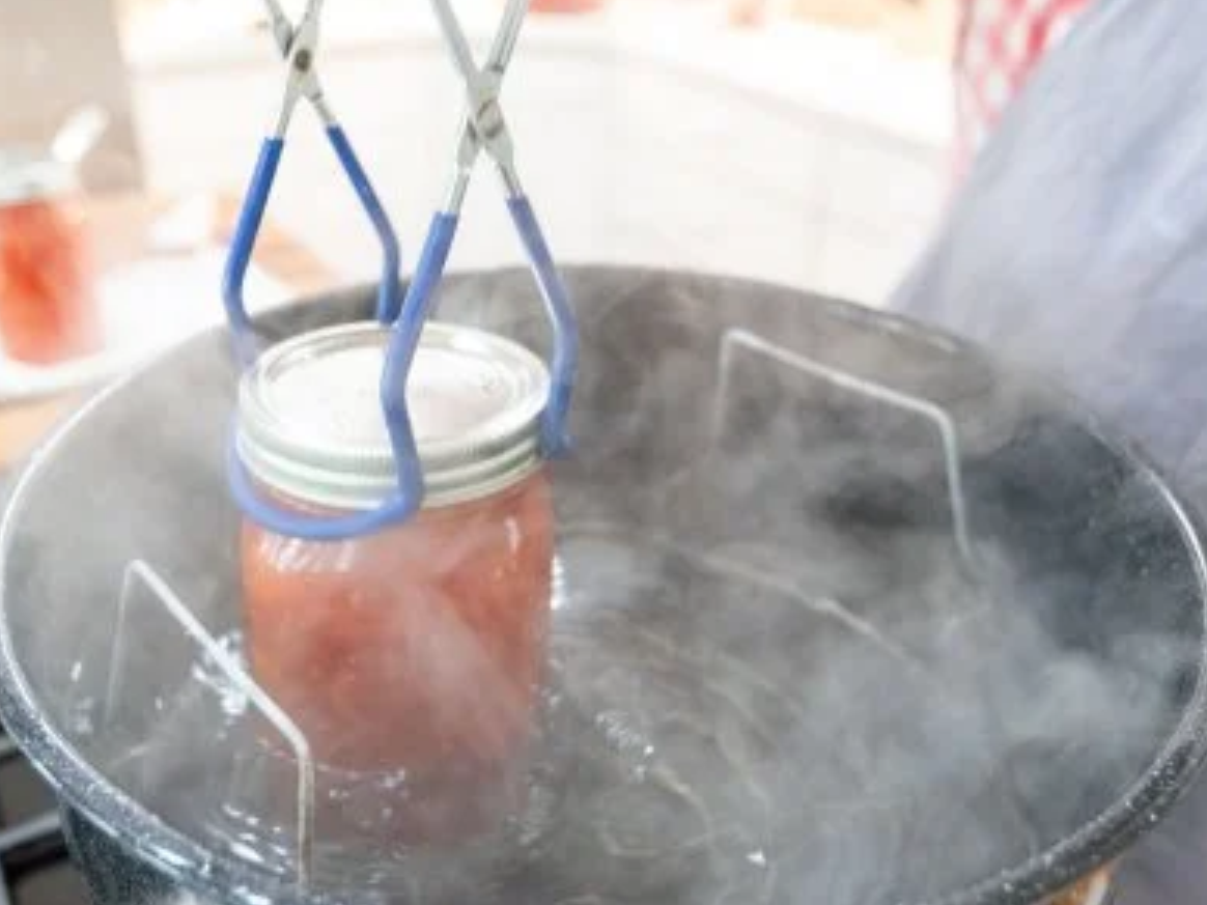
Range to the jar lid at pixel 349,421 (cm)?
The depth is 47.4 centimeters.
Quick one: depth of the spot at 872,822 (cm)?
About 57.5 centimeters from the camera.
Let me know the depth of the spot at 900,757. Give it in cm.
Somewhere near 60.9 centimeters.
I'd like the distance from the camera to the spot at 962,682. Give it in cm.
Somewhere near 62.0 centimeters.
